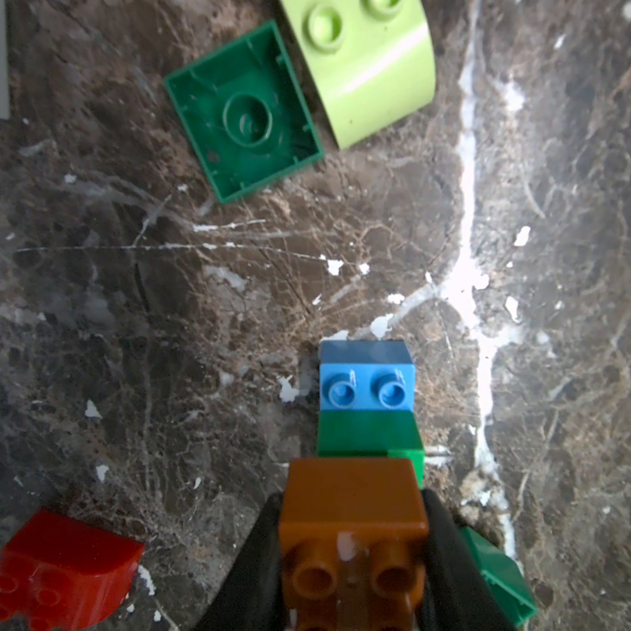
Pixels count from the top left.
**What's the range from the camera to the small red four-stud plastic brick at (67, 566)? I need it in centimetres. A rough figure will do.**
14 cm

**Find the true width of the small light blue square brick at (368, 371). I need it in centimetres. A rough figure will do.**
3 cm

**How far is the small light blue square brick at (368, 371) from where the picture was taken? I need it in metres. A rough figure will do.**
0.12 m

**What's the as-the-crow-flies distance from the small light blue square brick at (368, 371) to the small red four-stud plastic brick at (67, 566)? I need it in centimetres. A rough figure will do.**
14 cm

